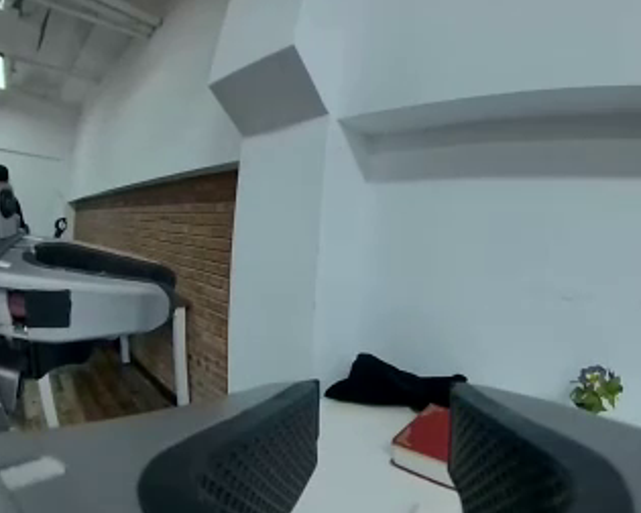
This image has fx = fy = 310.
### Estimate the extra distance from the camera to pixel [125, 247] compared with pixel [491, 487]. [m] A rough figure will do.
About 2.42 m

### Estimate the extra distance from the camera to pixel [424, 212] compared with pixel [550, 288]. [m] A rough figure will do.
About 0.21 m

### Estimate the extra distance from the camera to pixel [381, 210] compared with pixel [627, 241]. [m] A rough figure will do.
About 0.41 m

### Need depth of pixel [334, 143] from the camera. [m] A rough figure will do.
About 0.79 m

